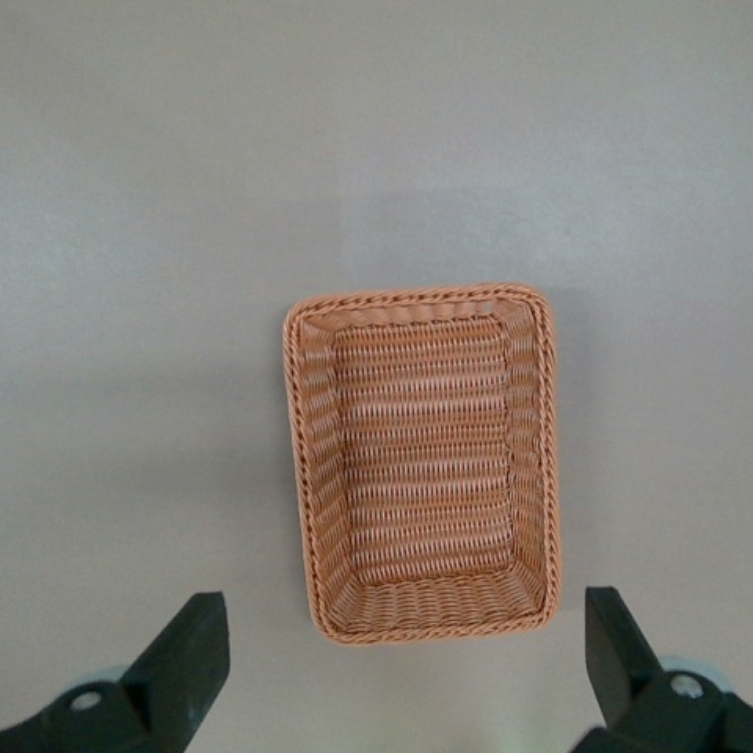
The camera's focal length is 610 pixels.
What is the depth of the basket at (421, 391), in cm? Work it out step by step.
Actual span ≈ 34.0 cm
Edge pixels: (415, 291), (440, 638)
Span in the image = √((440 - 415)² + (638 - 291)²) = 348 px
Distance from the camera = focal length · actual span / span in the image = 610 · 34.0 / 348 = 59.6 cm
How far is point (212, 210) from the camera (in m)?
0.586
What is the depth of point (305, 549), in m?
0.577
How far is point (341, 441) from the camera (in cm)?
62.0
